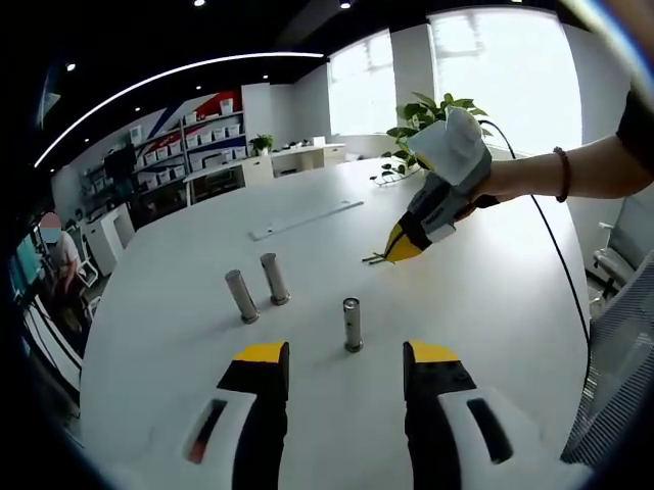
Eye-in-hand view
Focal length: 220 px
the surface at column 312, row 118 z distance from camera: 437 centimeters
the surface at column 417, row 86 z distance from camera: 207 centimeters
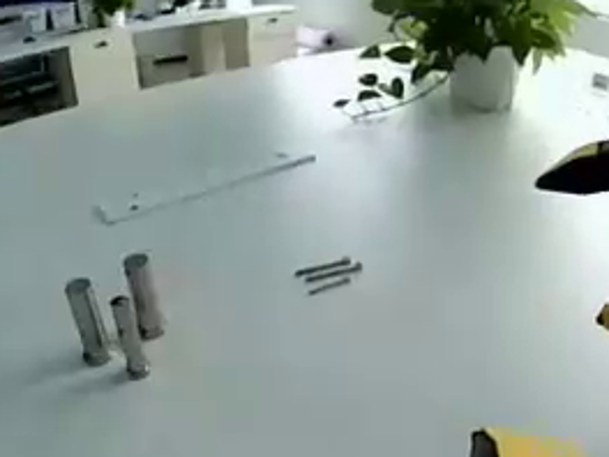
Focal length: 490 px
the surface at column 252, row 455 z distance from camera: 27 centimeters
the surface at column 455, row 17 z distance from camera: 76 centimeters
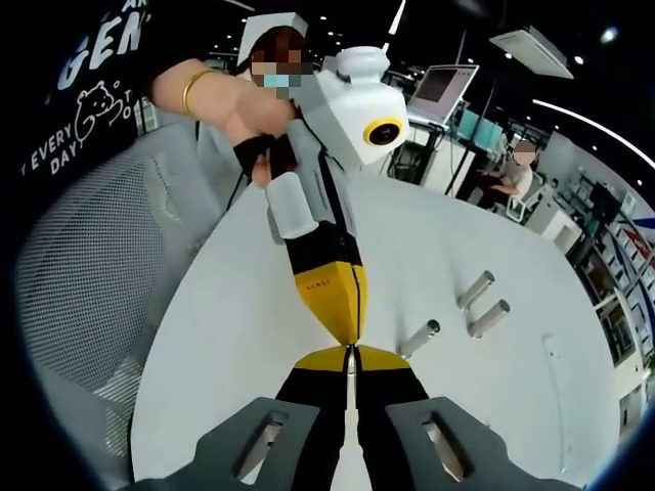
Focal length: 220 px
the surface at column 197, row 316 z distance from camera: 18 centimeters
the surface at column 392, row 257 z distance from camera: 31 centimeters
